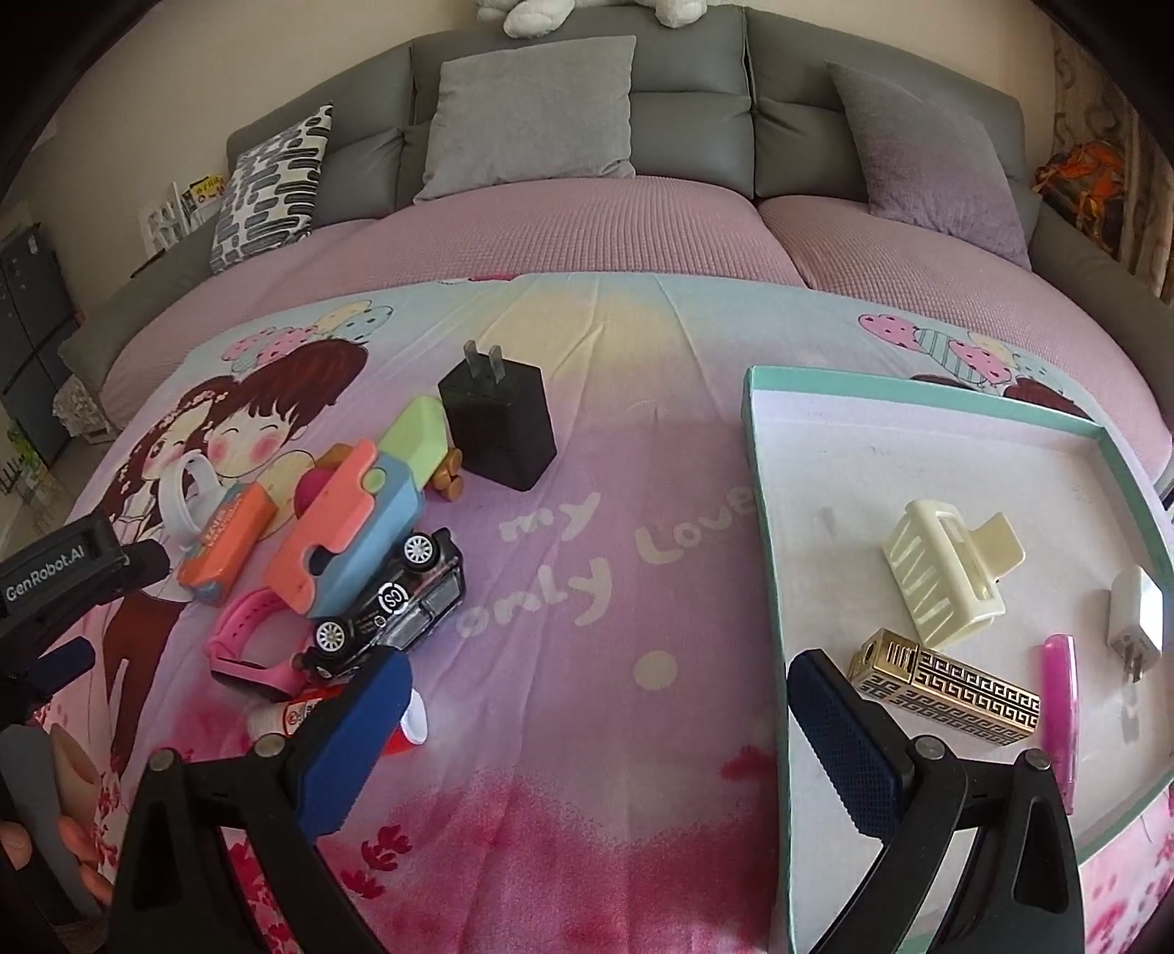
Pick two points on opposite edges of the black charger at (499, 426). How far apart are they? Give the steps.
Real size ~ 6.1 cm
Edges: (484, 354), (512, 489)
Apparent size = sqrt((512 - 484)**2 + (489 - 354)**2) = 138 px
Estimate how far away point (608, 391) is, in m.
0.233
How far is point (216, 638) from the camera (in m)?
0.139
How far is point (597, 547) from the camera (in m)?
0.177
